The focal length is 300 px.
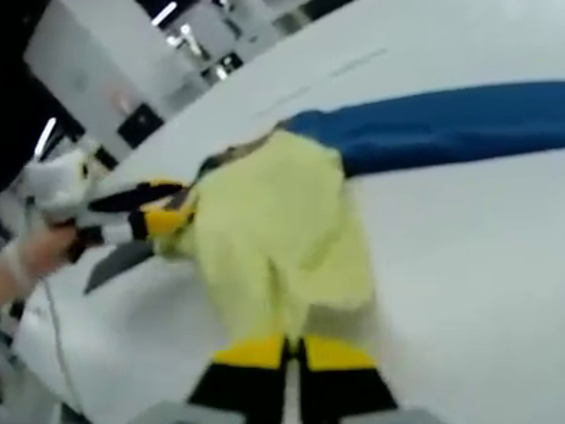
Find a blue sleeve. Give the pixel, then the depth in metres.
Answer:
(476, 126), 0.219 metres

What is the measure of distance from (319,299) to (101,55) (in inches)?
125.10

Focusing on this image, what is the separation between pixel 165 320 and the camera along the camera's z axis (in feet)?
1.053

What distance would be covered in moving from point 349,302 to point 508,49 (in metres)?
0.349

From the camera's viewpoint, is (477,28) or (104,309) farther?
(104,309)

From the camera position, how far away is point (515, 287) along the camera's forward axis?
0.432 feet

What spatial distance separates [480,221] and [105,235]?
35.4cm

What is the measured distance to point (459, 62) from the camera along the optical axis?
297 mm

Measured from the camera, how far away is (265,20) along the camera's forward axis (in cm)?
204.7

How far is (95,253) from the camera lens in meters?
0.693

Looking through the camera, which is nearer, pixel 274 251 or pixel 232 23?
pixel 274 251

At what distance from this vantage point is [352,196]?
0.265 m

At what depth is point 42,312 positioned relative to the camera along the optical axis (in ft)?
2.698

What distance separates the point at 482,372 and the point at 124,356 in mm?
395

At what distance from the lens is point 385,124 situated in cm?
29.9

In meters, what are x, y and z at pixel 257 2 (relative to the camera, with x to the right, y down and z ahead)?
(-0.217, -1.725, 2.053)

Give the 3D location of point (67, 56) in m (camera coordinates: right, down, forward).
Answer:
(-2.286, -1.574, 2.259)

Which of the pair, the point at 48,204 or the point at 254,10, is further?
the point at 254,10
